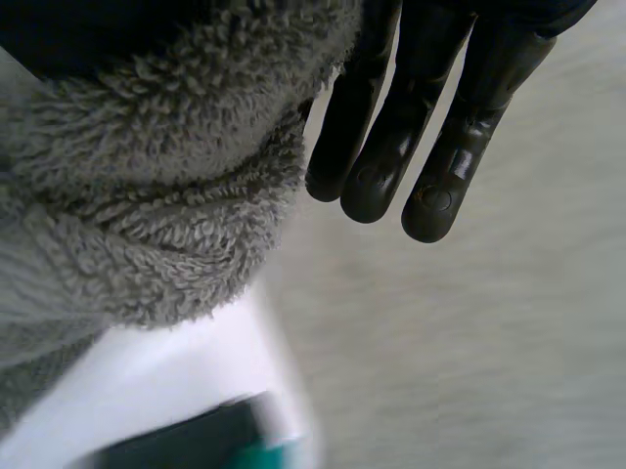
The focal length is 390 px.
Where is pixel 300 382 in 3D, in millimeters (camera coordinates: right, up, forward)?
(-14, -242, 614)

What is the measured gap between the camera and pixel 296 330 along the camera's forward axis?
0.611m

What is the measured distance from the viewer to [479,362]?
0.541 metres

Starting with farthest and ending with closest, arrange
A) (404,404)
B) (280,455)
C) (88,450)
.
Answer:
(404,404) → (280,455) → (88,450)

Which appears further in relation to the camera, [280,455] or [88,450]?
[280,455]

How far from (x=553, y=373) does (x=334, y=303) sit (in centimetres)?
31.3

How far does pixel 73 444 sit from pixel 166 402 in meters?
0.091

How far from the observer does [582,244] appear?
491 mm

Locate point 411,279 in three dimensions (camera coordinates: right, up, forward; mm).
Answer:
(146, -70, 555)

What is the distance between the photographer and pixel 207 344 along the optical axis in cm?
42.7

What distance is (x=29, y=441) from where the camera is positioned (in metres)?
0.235

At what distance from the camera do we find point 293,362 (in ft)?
2.023

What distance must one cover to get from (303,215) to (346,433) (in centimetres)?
35.2

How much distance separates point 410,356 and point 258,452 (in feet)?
1.007

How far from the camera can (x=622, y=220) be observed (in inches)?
18.75

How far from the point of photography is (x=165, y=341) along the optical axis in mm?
369

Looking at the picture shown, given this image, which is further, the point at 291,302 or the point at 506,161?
the point at 291,302
